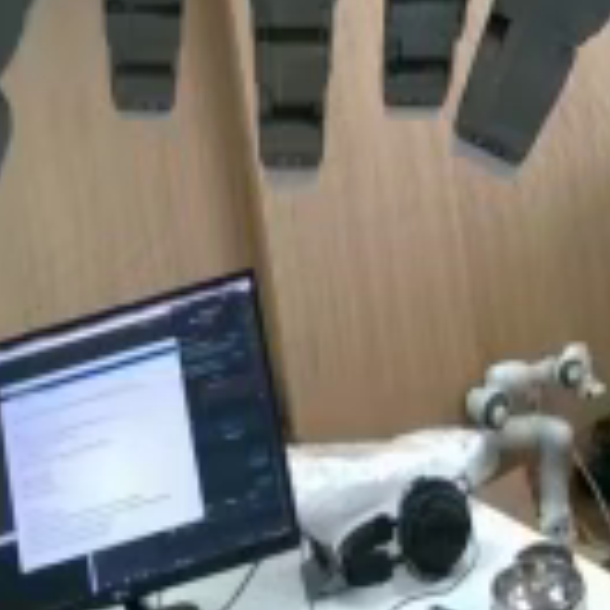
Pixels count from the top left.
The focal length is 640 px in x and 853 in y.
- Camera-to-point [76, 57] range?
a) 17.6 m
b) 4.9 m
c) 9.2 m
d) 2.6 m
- d
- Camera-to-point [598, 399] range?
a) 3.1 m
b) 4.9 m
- a
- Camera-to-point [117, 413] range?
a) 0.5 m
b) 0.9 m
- b
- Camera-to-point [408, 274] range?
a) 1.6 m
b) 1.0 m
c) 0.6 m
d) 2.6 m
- d
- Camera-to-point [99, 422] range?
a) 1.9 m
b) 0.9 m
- b
